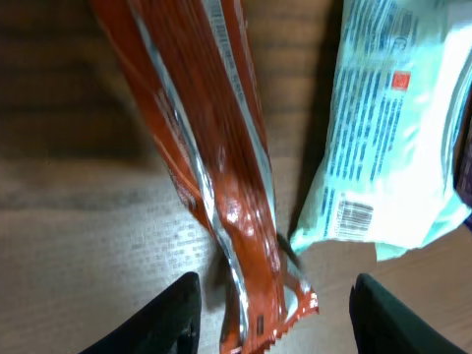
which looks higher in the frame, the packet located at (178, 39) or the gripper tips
the packet located at (178, 39)

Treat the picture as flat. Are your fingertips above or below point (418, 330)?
above

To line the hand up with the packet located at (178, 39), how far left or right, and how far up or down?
left 2.3 cm; up 6.8 cm

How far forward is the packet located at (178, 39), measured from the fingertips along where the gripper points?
1.6 cm

